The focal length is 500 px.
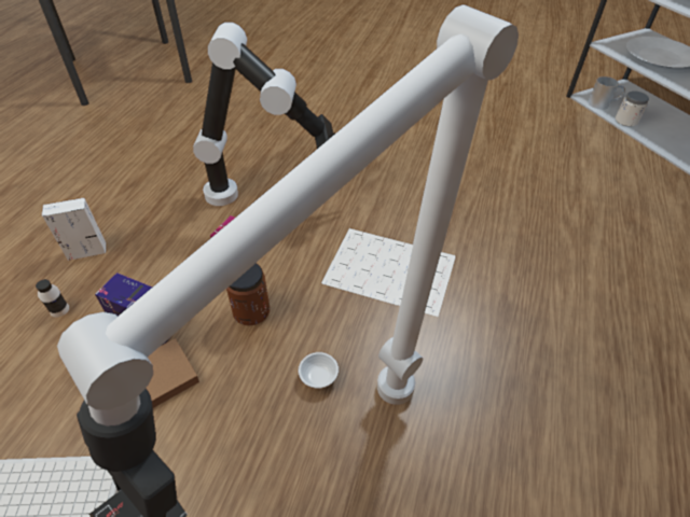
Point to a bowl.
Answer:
(318,371)

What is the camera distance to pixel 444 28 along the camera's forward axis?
0.548 metres

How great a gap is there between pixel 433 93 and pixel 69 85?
6.139 feet

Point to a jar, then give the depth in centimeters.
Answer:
[249,297], 109.7 centimeters

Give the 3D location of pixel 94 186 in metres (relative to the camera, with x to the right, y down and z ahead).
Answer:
(-0.752, -0.215, 1.513)

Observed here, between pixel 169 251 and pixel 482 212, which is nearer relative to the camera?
pixel 169 251

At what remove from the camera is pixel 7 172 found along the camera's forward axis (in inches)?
61.18

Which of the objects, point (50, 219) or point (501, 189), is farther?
point (501, 189)

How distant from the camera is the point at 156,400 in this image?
1.024 m

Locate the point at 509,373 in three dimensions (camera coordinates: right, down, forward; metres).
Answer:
(0.358, 0.250, 1.099)

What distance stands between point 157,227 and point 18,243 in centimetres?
36.0

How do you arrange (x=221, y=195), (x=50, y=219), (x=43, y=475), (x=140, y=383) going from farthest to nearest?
(x=221, y=195) → (x=50, y=219) → (x=43, y=475) → (x=140, y=383)

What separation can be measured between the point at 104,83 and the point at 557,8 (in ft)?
6.994

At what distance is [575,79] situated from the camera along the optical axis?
184.8cm

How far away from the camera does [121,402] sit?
0.453m

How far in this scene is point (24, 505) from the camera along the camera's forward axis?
891 mm

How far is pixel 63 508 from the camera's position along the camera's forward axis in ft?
2.905

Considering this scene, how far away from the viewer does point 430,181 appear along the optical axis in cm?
67.4

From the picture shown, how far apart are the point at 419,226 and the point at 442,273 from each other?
1.923 feet

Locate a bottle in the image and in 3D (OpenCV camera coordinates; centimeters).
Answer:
(52,298), at (-66.4, 9.2, 114.4)
